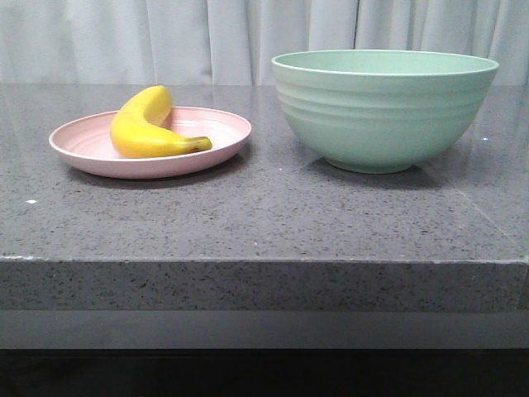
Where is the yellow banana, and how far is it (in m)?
(136, 131), 0.358 m
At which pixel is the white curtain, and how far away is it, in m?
(44, 43), 0.806 m
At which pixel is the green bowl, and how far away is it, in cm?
(359, 111), 30.8 cm
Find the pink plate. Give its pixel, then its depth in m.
(87, 145), 0.441 m
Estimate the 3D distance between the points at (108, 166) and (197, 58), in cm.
54.7
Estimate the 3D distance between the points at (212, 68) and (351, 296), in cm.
67.3
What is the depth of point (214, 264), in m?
0.251
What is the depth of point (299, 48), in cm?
82.4
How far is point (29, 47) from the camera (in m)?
0.812
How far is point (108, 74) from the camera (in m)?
0.837
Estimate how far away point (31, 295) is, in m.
0.261
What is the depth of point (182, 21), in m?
0.788
